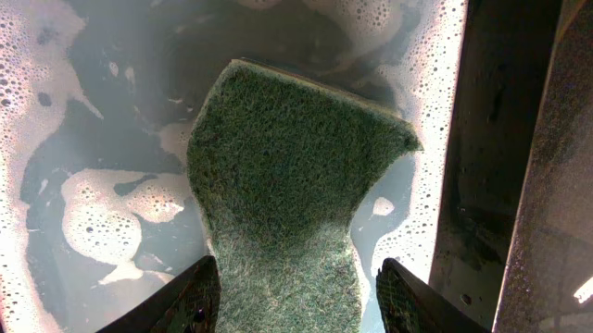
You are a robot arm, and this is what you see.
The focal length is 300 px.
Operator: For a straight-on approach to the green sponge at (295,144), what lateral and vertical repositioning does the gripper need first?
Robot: Left 0.000 m / up 0.035 m.
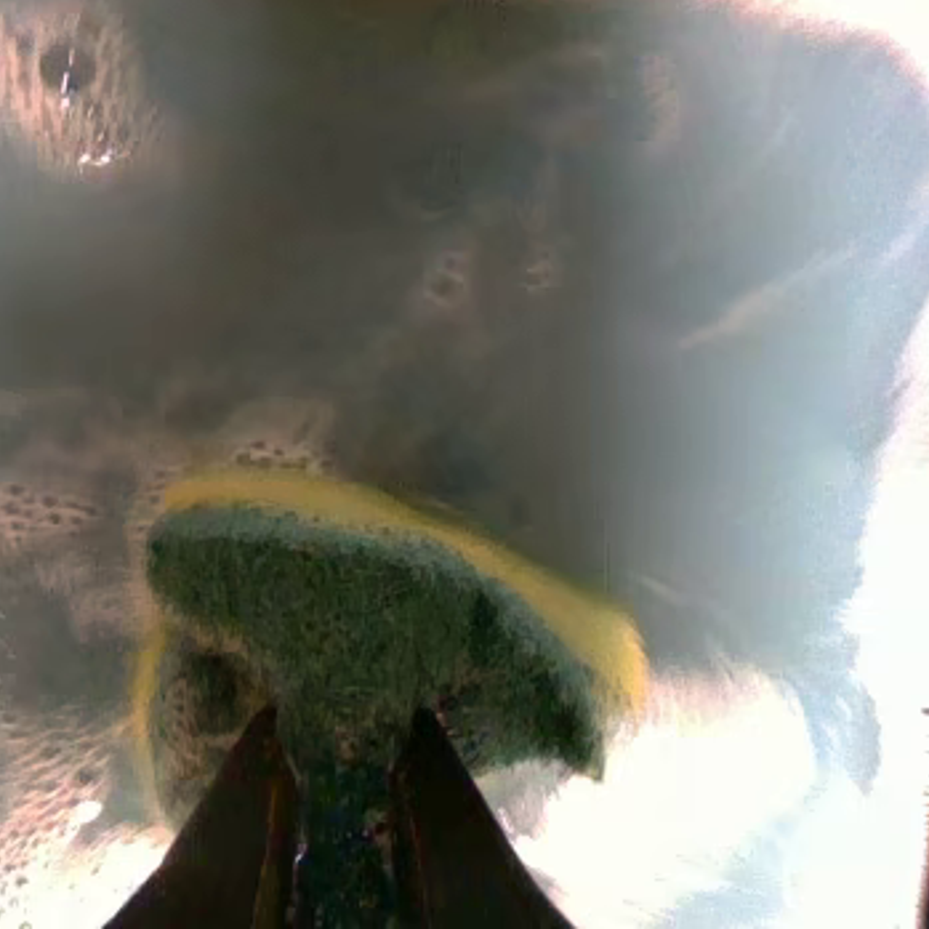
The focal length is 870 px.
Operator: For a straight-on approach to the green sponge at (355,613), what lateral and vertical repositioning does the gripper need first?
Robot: Right 0.002 m / up 0.015 m.
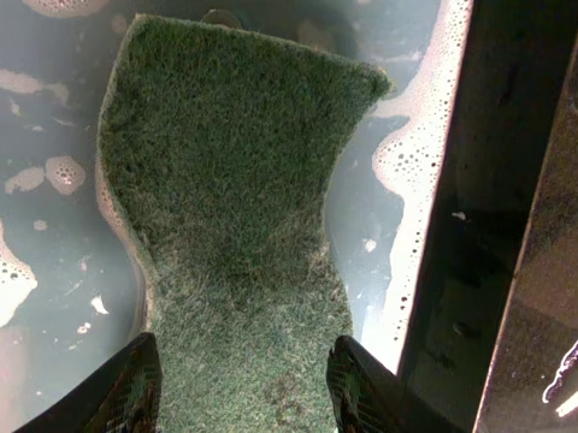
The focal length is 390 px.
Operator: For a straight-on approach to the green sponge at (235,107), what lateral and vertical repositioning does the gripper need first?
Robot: Left 0.002 m / up 0.054 m.
